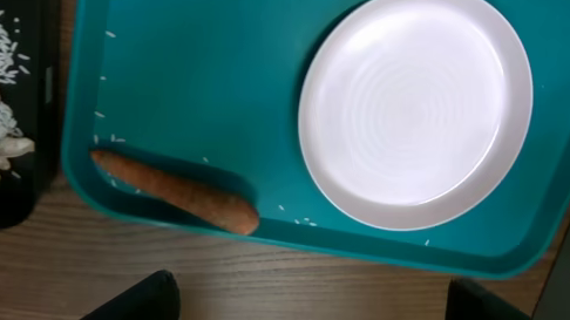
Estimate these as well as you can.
Imagine someone sliding the round plate seen at (415, 101) over to the teal tray seen at (221, 13). Right or left, in the image? Answer in JSON.
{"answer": "left"}
As pictured, are the gripper fingers to the left or the right of the orange carrot? Answer in JSON.
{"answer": "right"}
Which vertical image direction gets the gripper lined up with the teal tray seen at (221, 13)? Answer in JSON.
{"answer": "up"}
